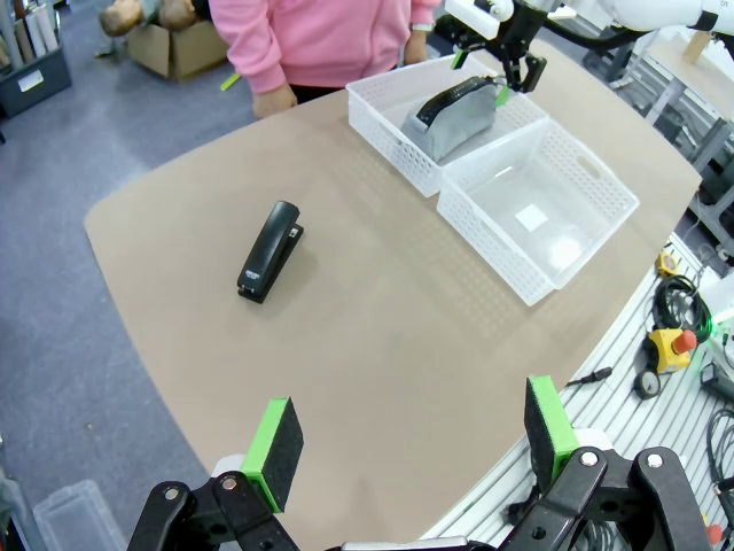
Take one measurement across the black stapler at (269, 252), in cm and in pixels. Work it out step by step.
Physical size ≈ 11.9 cm
Opposite edges: (245, 296), (295, 207)
Apparent size = √((295 − 245)² + (296 − 207)²) = 102 px
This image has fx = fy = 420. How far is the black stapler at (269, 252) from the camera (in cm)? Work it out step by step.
Distance = focal length × physical size ÷ apparent size = 420 × 11.9 ÷ 102 = 49.0 cm
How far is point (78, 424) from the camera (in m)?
1.122
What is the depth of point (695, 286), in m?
0.730
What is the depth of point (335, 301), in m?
0.497
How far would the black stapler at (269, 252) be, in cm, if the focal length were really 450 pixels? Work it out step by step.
Distance = focal length × physical size ÷ apparent size = 450 × 11.9 ÷ 102 = 52.5 cm
